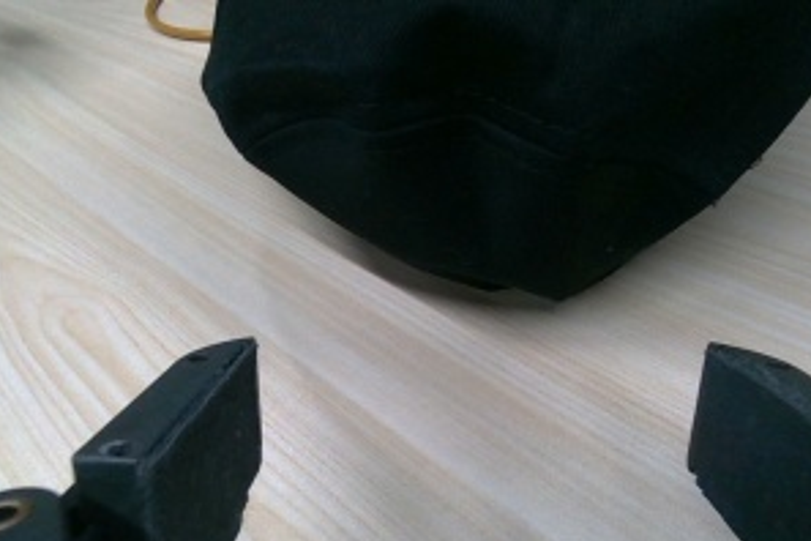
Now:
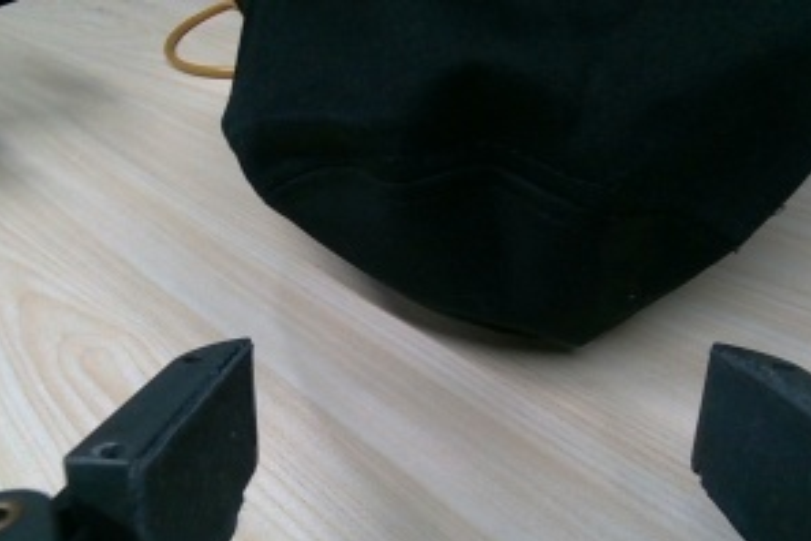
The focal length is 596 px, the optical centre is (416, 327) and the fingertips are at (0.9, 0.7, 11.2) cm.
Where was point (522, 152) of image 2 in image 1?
[499, 100]
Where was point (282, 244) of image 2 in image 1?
[264, 205]
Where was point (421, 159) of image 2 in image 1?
[399, 108]
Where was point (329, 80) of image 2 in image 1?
[305, 28]
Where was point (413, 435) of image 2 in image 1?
[395, 390]
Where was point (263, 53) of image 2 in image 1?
[240, 4]
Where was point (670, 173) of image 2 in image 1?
[647, 123]
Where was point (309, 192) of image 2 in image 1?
[289, 146]
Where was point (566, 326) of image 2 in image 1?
[545, 281]
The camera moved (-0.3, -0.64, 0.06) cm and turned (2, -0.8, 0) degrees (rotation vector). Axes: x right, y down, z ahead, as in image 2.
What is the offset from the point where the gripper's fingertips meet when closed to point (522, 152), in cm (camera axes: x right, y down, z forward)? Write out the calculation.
In image 1: (499, 100)
Lens distortion: small
Corrected for the turn = (499, 100) rotated by (-2, 0.8, 0) degrees = (506, 123)
Disparity in y = 123 - 152 = -29 px
Pixels from centre = 123 - 327 = -204 px
Depth = (focal length * move down - pixels from centre * move ahead) / disparity = (596 * (-0.64) - (-204) * 0.06) / (-29) = (-381.44 - (-12.24)) / (-29) = -369.2 / (-29) = 12.7 cm
Right of the camera = (x - centre x) * depth / focal length = (522 - 416) * 12.7 / 596 = 2.3 cm
Down from the camera = (y - centre y) * depth / focal length = (152 - 327) * 12.7 / 596 = -3.7 cm
From the fingertips = (right, down, depth) - fingertips = (2.3, -3.7, 12.7) - (0.9, 0.7, 11.2) = (1.4, -4.4, 1.5) cm
Would closing now pinch that exact spot? no
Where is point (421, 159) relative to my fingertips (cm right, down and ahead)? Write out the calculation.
In image 1: (399, 108)
Lens distortion: small
Corrected for the turn = (399, 108) rotated by (-2, 0.8, 0) degrees = (407, 131)
Disparity in y = 131 - 159 = -28 px
Pixels from centre = 131 - 327 = -196 px
Depth = (focal length * move down - pixels from centre * move ahead) / disparity = (596 * (-0.64) - (-196) * 0.06) / (-28) = (-381.44 - (-11.76)) / (-28) = -369.68 / (-28) = 13.2 cm
Right of the camera = (x - centre x) * depth / focal length = (421 - 416) * 13.2 / 596 = 0.1 cm
Down from the camera = (y - centre y) * depth / focal length = (159 - 327) * 13.2 / 596 = -3.7 cm
From the fingertips = (right, down, depth) - fingertips = (0.1, -3.7, 13.2) - (0.9, 0.7, 11.2) = (-0.8, -4.4, 2.0) cm
Would closing now pinch that exact spot? no
